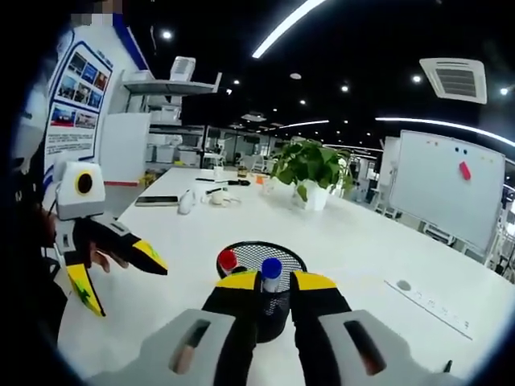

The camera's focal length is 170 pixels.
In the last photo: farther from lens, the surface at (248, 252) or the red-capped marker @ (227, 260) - the surface at (248, 252)
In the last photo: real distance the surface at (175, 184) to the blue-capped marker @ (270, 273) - 87.4 cm
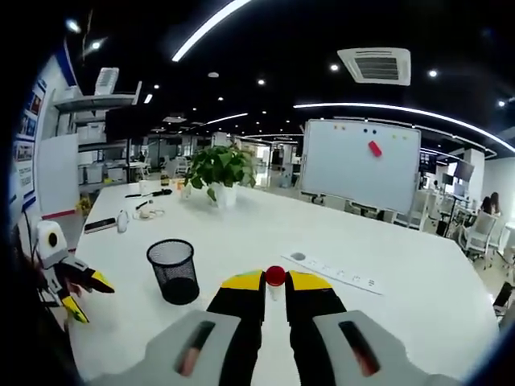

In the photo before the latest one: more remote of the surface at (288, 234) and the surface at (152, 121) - the surface at (152, 121)
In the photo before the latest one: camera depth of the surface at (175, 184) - 80.8 cm
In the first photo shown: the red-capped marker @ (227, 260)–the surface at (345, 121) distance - 522.4 cm
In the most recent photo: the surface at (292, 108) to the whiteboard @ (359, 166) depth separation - 325.9 cm
